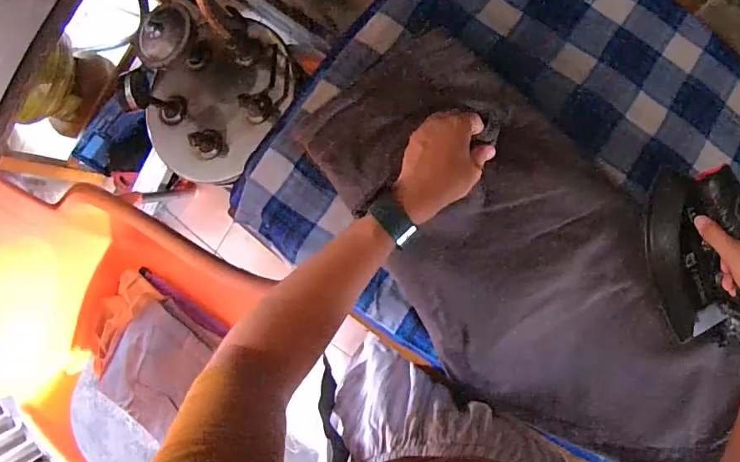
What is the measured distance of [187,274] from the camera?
3.025 ft

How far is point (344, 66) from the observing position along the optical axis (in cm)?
54.7

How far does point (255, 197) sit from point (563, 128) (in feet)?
1.139

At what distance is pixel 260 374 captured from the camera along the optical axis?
372 millimetres

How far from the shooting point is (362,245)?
1.321 ft

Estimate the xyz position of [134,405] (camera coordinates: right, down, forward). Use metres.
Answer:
(-0.459, 0.310, 0.858)

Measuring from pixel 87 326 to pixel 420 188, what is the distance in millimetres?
849

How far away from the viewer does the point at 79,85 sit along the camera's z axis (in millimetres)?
1180

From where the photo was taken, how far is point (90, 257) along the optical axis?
2.826 ft

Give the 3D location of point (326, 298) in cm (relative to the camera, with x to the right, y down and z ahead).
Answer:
(-3.4, 5.1, 39.4)

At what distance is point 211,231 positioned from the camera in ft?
4.356

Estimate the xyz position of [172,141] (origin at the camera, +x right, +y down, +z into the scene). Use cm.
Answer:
(-33.4, -14.5, 80.3)

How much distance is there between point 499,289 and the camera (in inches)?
20.15

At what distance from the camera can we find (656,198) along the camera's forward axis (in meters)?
0.503

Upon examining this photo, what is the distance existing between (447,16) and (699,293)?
1.354ft
